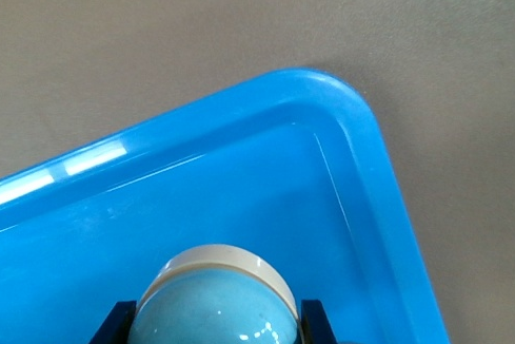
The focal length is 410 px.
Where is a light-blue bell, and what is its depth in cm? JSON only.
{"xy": [217, 337], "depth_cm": 11.8}
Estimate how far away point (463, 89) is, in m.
0.192
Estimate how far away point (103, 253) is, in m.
0.220
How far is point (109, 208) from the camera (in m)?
0.215
